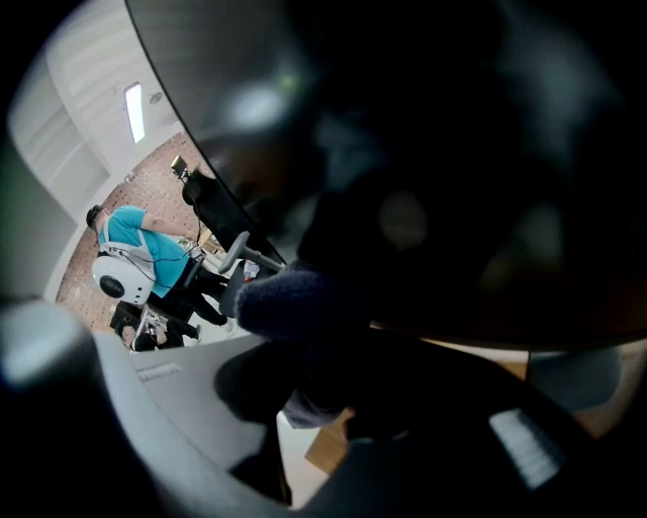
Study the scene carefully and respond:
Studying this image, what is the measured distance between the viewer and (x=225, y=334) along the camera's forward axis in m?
1.270

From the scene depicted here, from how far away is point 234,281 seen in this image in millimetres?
1032

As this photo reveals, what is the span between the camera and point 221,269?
0.567 m

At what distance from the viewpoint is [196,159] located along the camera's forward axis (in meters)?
2.262

